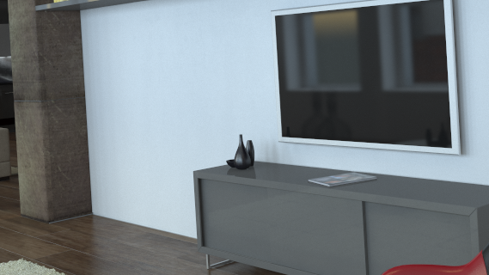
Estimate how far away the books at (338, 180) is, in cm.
408.2
